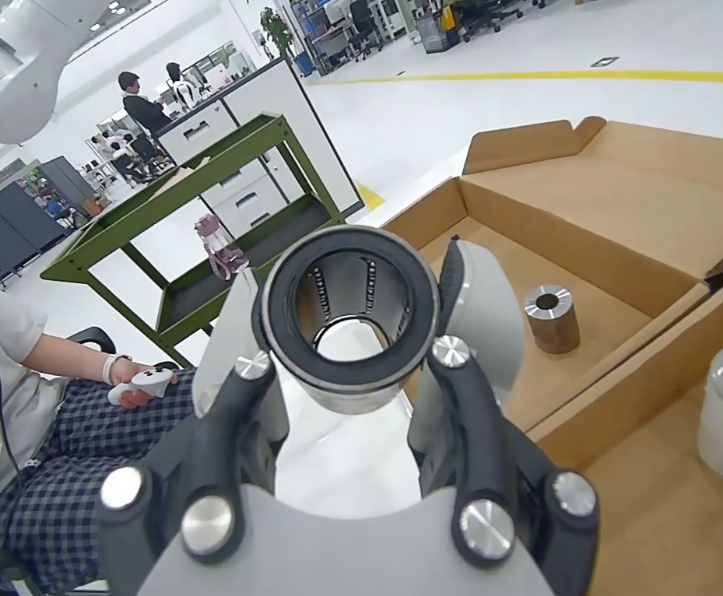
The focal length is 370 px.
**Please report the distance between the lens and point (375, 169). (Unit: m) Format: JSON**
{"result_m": 2.48}

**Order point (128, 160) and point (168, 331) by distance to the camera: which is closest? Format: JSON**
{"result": "point (168, 331)"}

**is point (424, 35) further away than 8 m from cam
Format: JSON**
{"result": false}

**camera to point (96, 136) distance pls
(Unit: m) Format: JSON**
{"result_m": 5.23}

